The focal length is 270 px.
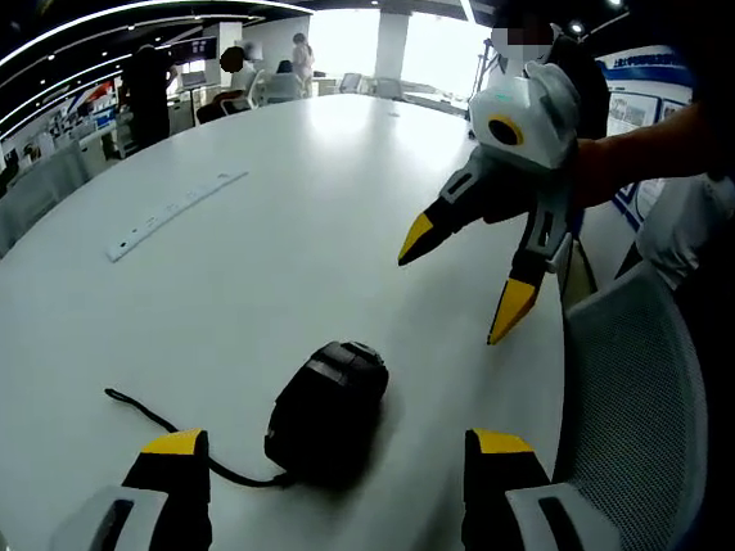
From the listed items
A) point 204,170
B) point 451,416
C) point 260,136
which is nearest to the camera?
point 451,416

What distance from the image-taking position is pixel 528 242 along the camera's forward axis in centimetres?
17.4

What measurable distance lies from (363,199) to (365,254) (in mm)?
131

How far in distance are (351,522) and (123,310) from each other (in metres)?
0.32

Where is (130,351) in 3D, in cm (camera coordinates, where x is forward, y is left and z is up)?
(19.1, 24.1, -7.1)

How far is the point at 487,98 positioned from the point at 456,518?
0.991 ft

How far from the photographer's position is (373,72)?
146.56 inches

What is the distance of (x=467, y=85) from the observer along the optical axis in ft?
10.65

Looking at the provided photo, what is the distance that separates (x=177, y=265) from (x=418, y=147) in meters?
0.61

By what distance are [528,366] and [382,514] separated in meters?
0.20

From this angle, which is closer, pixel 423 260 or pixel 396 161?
pixel 423 260

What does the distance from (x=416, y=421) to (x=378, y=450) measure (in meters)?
0.04

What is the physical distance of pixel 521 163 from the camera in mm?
185

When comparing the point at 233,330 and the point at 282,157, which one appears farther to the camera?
the point at 282,157

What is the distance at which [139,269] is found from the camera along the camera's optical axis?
26.9cm

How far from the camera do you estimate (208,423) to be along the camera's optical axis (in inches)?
6.50

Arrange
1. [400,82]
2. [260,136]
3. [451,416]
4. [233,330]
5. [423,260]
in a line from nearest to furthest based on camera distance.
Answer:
[451,416] < [233,330] < [423,260] < [260,136] < [400,82]

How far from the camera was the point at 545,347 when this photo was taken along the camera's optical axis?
0.25 m

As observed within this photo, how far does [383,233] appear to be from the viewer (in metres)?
0.35

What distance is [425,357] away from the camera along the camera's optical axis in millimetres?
232

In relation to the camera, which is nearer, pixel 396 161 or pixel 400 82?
pixel 396 161

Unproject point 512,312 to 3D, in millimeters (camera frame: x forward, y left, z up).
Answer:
(173, -103, -24)

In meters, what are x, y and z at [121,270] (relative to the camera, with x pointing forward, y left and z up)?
(0.264, 0.340, 0.017)
